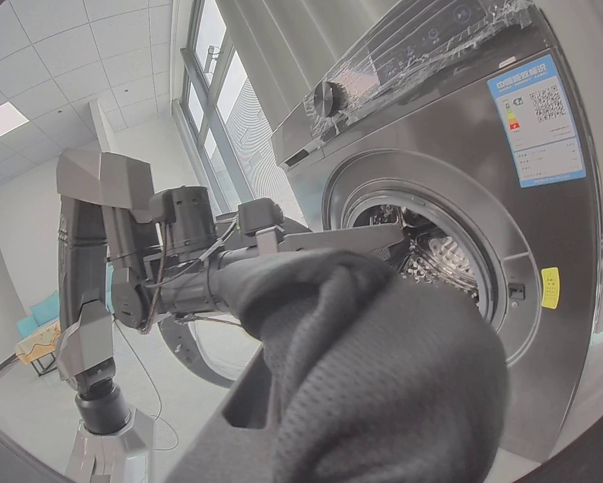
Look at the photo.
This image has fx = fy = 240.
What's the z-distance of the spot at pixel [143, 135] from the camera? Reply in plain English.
The camera sees the spot at pixel [143, 135] at a depth of 3238 mm.
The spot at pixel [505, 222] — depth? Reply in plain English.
As far as I can tell, the spot at pixel [505, 222] is 224 mm from the camera.
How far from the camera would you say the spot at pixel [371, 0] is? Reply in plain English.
Along the camera's viewing axis, the spot at pixel [371, 0] is 515 mm out.
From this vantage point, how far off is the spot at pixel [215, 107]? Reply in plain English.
From where the picture was taken, the spot at pixel [215, 107] is about 2444 mm away.
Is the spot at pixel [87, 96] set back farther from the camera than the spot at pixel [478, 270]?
Yep
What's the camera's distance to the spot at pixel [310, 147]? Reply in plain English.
In this image, the depth of the spot at pixel [310, 147] is roughly 452 mm.
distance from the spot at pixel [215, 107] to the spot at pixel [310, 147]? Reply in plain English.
A string stretched from the spot at pixel [215, 107] to the spot at pixel [310, 147] would measure 2610 mm.
